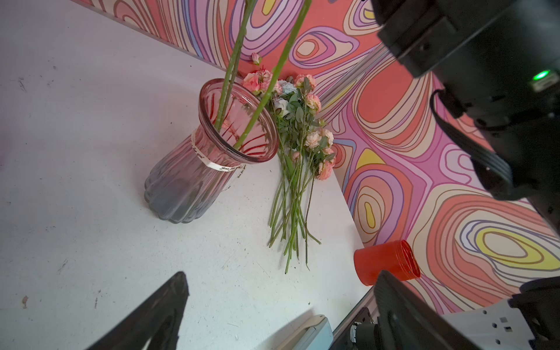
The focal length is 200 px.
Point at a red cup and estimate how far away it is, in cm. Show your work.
Pixel: (391, 257)
Edge pixels: (355, 269), (414, 257)
Span in the image = √((414 − 355)² + (269 − 257)²) = 60 px
Physical span ≈ 17.9 cm
Depth = focal length × physical span / span in the image = 200 × 17.9 / 60 = 59.7 cm
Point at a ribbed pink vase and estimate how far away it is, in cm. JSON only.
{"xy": [183, 185], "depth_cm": 25.2}
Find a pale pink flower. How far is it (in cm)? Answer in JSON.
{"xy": [313, 84], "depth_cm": 68.8}
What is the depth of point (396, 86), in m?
0.726
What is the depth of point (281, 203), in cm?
51.2
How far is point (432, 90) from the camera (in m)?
0.653
